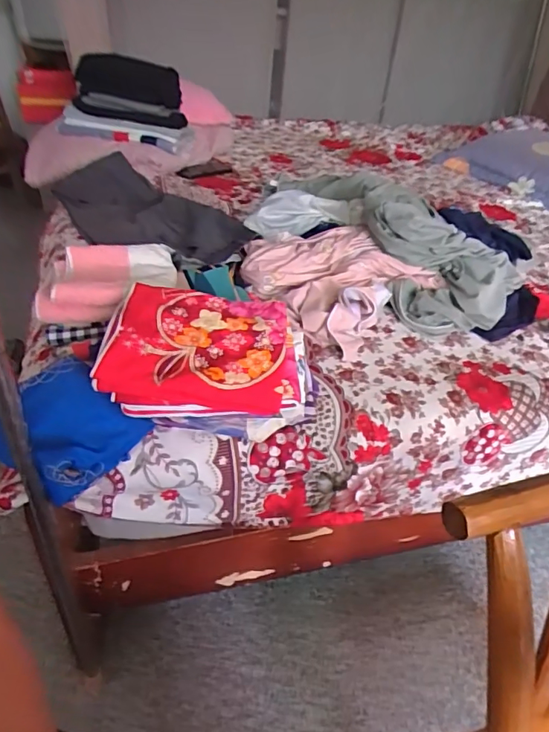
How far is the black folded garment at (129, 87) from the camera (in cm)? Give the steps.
Opposite edges: (74, 79), (181, 97)
Actual span ≈ 26.5 cm
Span in pixels = √((181 - 74)² + (97 - 79)²) = 109 px
Focal length ≈ 480 px
Depth = focal length · actual span / span in pixels = 480 · 26.5 / 109 = 116.7 cm
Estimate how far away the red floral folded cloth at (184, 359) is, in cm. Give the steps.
Opposite edges: (90, 372), (298, 372)
Actual span ≈ 26.3 cm
Span in pixels = 298 - 90 = 208 px
Depth = focal length · actual span / span in pixels = 480 · 26.3 / 208 = 60.7 cm
